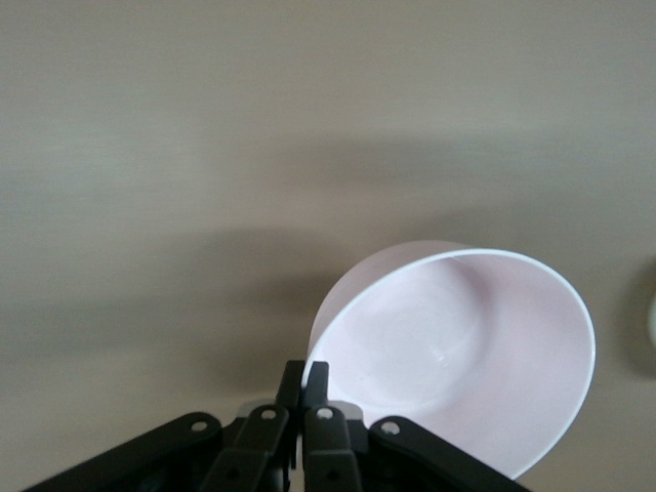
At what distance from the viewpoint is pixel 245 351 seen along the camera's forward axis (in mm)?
279

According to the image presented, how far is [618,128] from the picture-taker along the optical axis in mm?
292

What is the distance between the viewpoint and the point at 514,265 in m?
0.167

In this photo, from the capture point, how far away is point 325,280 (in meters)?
0.278

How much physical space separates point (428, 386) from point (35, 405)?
0.837ft

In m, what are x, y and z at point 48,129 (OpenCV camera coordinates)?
(-0.166, -0.071, 0.231)

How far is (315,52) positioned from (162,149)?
4.41 inches

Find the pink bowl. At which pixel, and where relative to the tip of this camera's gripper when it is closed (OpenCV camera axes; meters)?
(461, 359), offset (0.073, -0.010, 0.027)

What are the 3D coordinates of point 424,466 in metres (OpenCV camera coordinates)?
(0.023, 0.053, 0.096)

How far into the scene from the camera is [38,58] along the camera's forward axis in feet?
0.732

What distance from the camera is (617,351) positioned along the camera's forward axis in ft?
1.097

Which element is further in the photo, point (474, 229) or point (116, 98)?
point (474, 229)

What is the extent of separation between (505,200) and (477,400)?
160 mm

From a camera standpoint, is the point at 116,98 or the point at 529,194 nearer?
the point at 116,98

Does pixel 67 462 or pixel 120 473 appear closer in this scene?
pixel 120 473

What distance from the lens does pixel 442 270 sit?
0.184 metres

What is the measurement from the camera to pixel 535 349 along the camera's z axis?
17.4 cm

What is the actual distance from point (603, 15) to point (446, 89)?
124 millimetres
